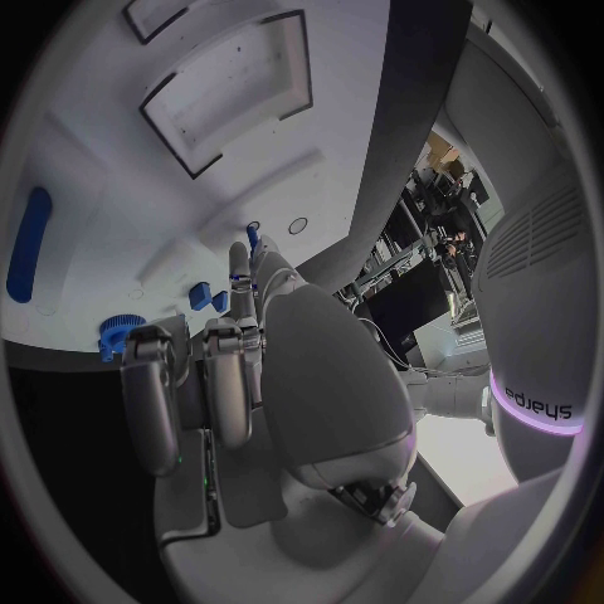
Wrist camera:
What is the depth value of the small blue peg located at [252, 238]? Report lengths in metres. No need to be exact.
~0.13 metres.
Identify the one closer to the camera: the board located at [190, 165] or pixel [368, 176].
The board located at [190, 165].
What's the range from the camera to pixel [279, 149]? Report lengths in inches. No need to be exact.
~4 inches.
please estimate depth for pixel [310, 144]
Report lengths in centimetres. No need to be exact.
~10 centimetres.
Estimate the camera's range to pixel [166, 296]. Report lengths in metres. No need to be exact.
~0.15 metres.
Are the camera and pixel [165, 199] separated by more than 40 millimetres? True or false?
True.
